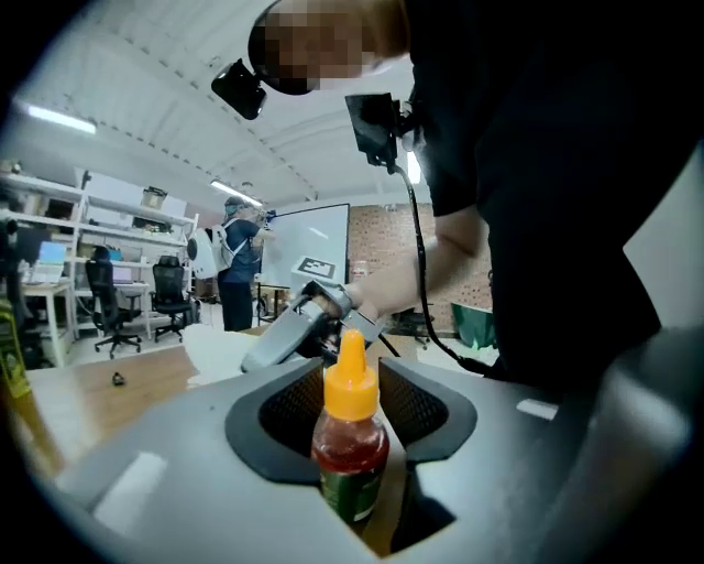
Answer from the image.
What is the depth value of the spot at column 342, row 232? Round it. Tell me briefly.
The spot at column 342, row 232 sits about 1.6 metres away.
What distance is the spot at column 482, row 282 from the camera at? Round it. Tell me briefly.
2.6 metres, roughly.
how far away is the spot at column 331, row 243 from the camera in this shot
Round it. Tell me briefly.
Roughly 1.6 metres from the viewpoint.
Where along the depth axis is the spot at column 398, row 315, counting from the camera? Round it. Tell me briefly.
About 2.5 metres from the camera.
